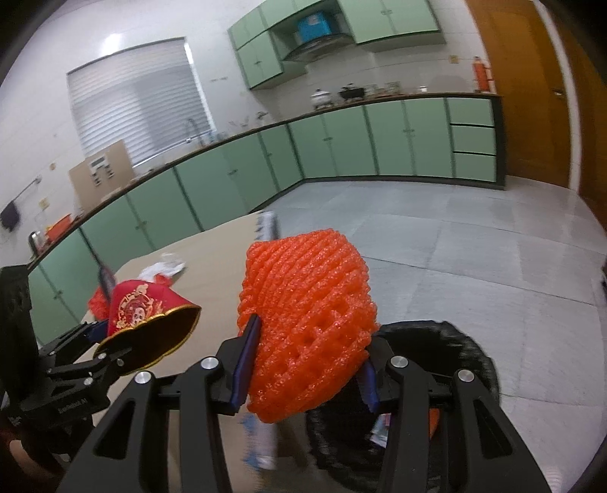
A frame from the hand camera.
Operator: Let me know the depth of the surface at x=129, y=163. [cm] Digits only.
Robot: 138.5
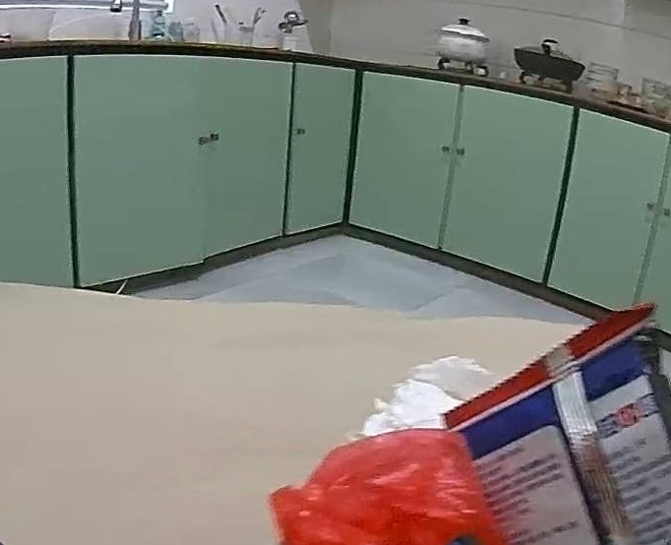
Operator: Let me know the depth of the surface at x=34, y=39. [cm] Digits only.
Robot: 139.5
